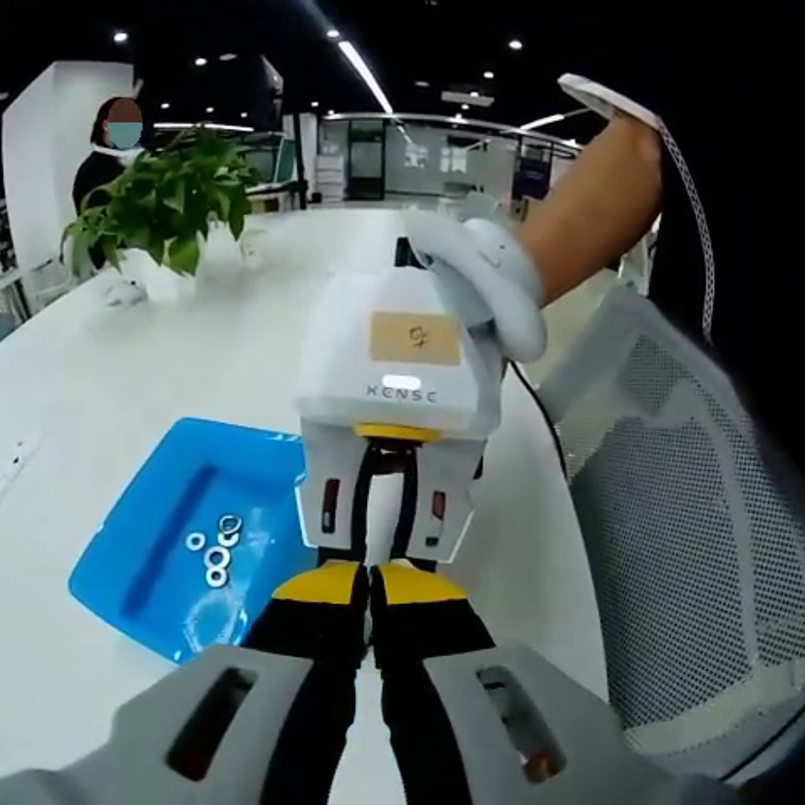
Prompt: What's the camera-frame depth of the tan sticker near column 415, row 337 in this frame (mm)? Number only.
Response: 98

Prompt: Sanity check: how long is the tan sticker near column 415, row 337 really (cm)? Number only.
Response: 2.5

